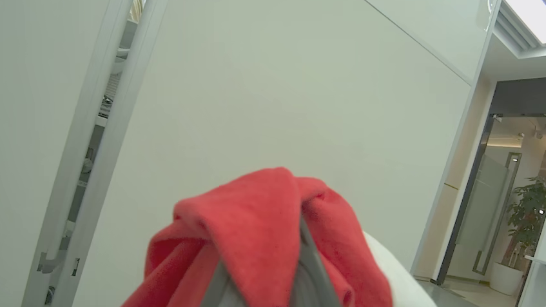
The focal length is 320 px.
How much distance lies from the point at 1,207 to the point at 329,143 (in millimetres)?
682

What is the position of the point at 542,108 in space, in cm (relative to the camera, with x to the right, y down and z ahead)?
(269.9, -44.8, 323.2)

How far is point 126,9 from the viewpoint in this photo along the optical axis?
55.8 cm

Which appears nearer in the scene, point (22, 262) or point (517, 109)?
point (22, 262)

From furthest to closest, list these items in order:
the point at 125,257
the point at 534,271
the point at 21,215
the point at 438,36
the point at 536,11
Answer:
the point at 534,271 → the point at 536,11 → the point at 438,36 → the point at 125,257 → the point at 21,215

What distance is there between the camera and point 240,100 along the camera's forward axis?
0.680 meters

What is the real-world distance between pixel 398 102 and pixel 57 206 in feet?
2.813

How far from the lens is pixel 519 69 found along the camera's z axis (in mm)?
3262

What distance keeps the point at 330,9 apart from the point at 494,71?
11.763 feet

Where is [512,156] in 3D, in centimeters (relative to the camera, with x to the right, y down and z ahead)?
(275.9, 3.7, 371.5)

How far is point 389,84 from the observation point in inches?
34.84

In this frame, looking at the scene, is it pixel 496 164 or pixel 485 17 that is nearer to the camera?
pixel 485 17

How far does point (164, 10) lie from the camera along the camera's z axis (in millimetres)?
588

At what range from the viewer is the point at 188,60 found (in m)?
0.619

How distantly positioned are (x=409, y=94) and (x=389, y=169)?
22.1 centimetres

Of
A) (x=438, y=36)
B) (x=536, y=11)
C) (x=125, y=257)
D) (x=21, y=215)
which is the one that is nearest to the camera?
(x=21, y=215)

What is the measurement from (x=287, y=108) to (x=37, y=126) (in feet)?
1.602

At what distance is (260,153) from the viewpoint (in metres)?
0.715

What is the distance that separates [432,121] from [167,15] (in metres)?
0.806

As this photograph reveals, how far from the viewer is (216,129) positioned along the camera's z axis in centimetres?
66.1

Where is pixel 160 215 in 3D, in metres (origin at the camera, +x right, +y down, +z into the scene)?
(-0.227, 0.127, 0.624)

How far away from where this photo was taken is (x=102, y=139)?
566 mm

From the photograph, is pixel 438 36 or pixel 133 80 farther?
pixel 438 36
